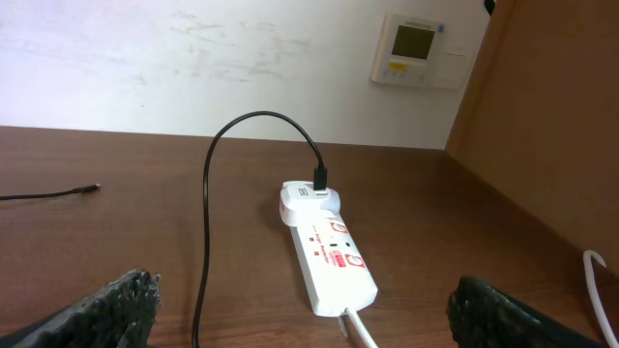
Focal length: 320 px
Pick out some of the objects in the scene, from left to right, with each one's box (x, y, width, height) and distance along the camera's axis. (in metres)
- white power strip: [280, 182, 97, 165], 0.301 m
- white wall thermostat: [371, 14, 74, 73], 0.620 m
- white cable: [583, 250, 36, 98], 0.433 m

